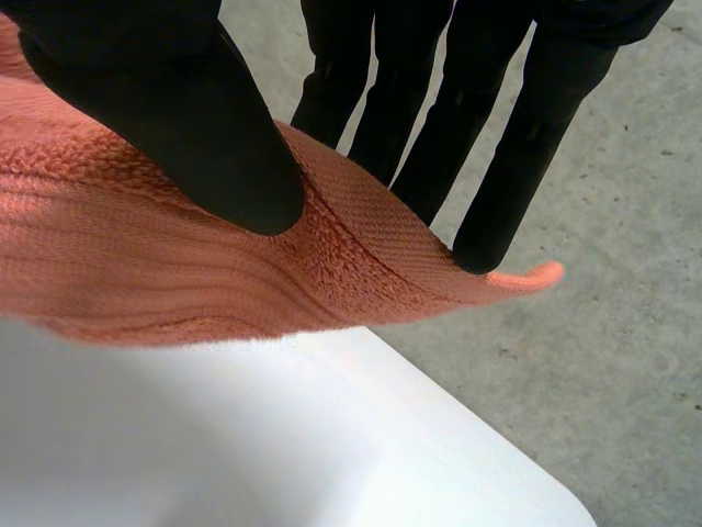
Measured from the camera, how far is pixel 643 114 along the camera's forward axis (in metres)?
0.544

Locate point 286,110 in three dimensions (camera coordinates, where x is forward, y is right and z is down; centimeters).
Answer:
(70.9, -9.9, -24.5)

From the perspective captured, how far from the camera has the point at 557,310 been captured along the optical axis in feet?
2.012

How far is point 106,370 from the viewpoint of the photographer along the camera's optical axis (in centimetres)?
34.5

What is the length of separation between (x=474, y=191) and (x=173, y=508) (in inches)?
20.79

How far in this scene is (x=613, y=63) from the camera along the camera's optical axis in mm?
548

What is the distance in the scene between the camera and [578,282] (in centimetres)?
59.8

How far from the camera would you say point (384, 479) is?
426mm

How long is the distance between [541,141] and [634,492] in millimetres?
714

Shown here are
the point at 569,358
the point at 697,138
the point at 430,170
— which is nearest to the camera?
the point at 430,170

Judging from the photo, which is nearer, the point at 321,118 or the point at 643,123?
the point at 321,118

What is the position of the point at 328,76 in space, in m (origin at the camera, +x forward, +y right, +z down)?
(0.136, -0.006, -0.058)

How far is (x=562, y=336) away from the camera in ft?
2.022

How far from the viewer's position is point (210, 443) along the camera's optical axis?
346 millimetres

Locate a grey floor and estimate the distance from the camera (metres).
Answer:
(613, 331), 0.593 metres

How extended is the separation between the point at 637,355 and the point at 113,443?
0.631m

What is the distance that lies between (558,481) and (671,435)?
16.8 centimetres

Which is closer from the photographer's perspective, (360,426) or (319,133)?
(319,133)
